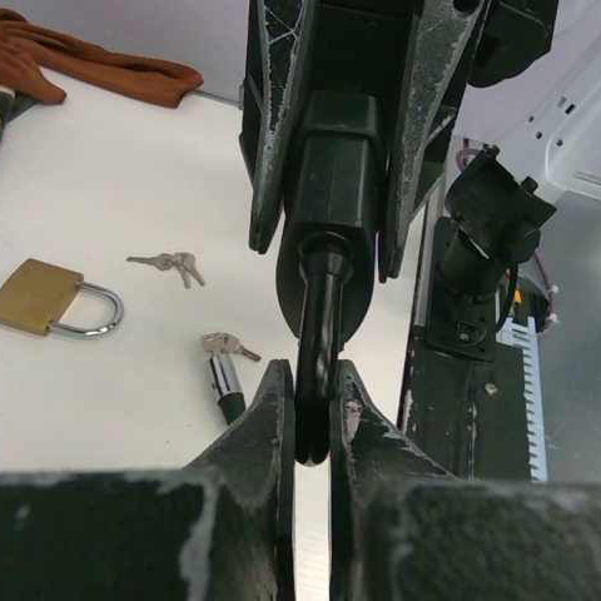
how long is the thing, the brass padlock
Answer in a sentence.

In real life, the brass padlock is about 98 millimeters long.

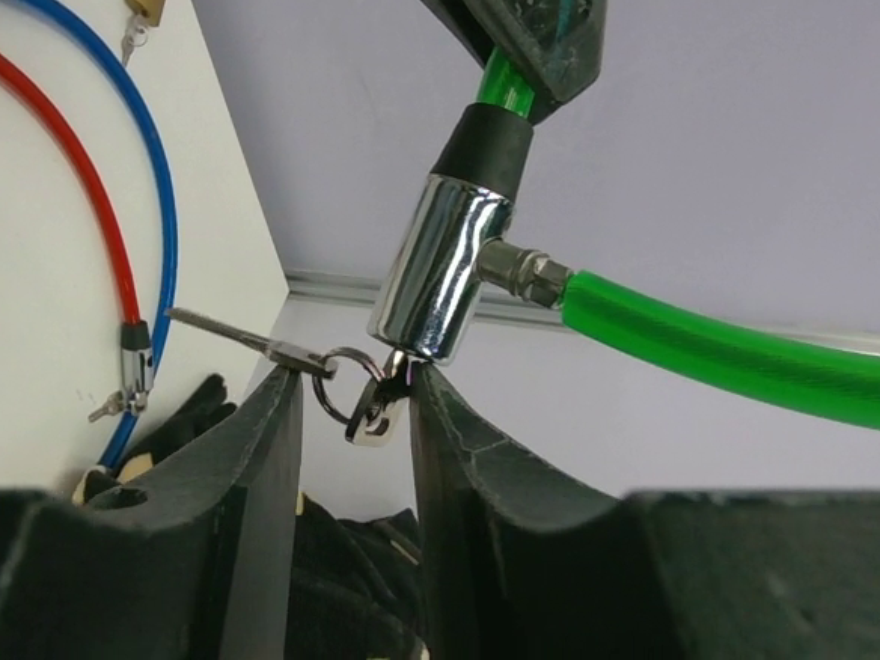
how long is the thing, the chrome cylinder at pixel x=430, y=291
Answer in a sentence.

In real life, the chrome cylinder at pixel x=430, y=291 is about 39 millimeters long.

